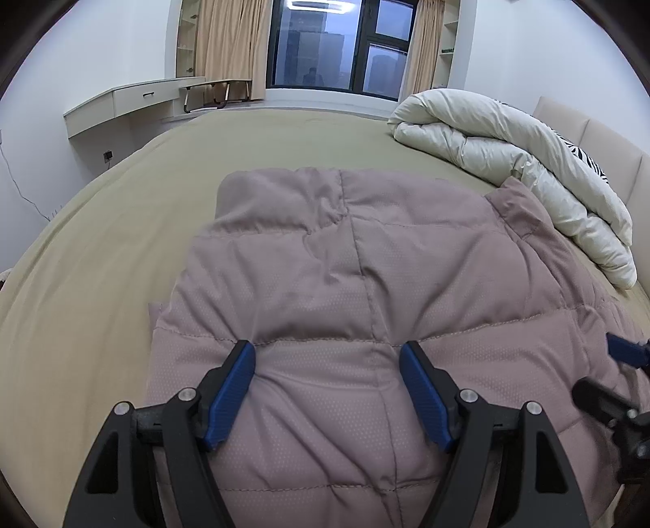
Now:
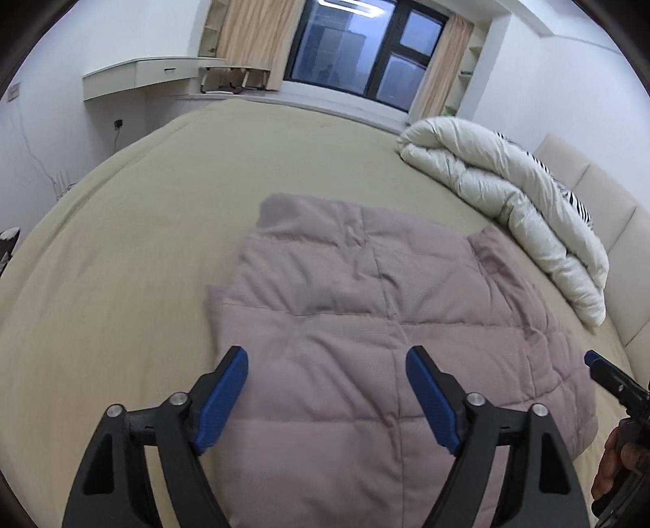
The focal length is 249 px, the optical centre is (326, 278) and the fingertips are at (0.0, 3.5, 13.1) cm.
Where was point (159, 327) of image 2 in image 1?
[104, 356]
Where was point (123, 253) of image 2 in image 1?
[83, 276]
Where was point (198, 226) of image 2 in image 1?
[158, 235]
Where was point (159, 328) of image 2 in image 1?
[104, 356]
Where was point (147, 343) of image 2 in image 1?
[92, 374]
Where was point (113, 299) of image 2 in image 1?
[68, 327]
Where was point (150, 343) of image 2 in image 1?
[95, 375]
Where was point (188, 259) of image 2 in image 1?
[142, 274]
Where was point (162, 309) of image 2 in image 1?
[110, 334]
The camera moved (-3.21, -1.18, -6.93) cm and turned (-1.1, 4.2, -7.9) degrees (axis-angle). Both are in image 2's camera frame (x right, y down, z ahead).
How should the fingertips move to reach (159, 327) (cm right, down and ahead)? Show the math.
Match in image 1: (104, 356)
Lens distortion: too large to triangulate
Depth ≈ 18.0 cm
Right of the camera ≈ -14.6 cm
Down from the camera ≈ 4.4 cm
From the fingertips = (right, down, depth) - fingertips = (-14.6, 4.4, 18.0) - (0.0, 3.5, 13.1) = (-14.6, 0.9, 4.9) cm
Would the fingertips close on that exact spot? no
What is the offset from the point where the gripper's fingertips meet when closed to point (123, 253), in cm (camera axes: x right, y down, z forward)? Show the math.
Match in image 1: (83, 276)
Lens distortion: too large to triangulate
Depth ≈ 22.1 cm
Right of the camera ≈ -24.0 cm
Down from the camera ≈ -3.0 cm
From the fingertips = (right, down, depth) - fingertips = (-24.0, -3.0, 22.1) - (0.0, 3.5, 13.1) = (-24.0, -6.5, 9.0) cm
Would the fingertips close on that exact spot? no
